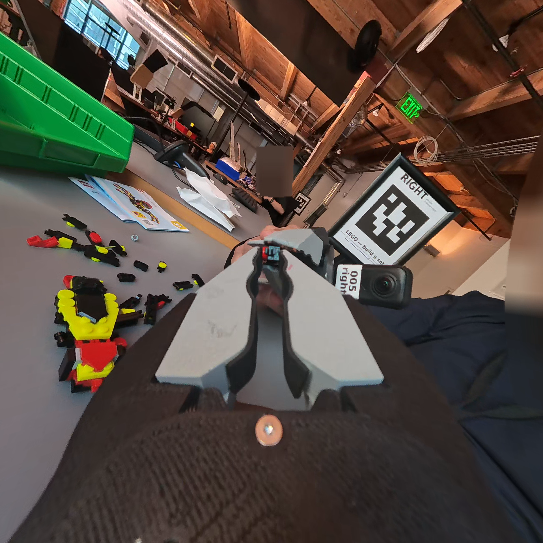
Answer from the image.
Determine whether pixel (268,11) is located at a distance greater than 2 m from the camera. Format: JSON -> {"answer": true}
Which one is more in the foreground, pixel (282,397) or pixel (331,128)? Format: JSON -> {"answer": "pixel (282,397)"}
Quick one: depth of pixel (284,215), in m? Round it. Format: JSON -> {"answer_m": 3.0}
